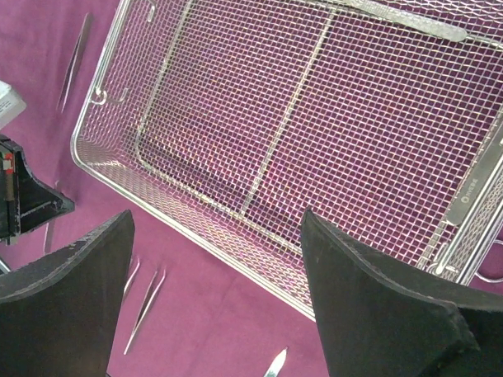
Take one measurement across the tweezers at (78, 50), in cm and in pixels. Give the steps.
Actual span ~ 12.8 cm
Opposite edges: (60, 107), (91, 14)
Span in pixels = sqrt((91 - 60)**2 + (107 - 14)**2) = 98 px
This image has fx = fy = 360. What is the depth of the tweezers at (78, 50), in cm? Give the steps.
Depth = focal length * actual span / span in pixels = 360 * 12.8 / 98 = 47.0 cm
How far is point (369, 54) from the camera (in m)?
0.300
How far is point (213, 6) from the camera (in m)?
0.372
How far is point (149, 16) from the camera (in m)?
0.367
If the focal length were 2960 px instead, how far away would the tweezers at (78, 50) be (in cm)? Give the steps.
Depth = focal length * actual span / span in pixels = 2960 * 12.8 / 98 = 386.6 cm
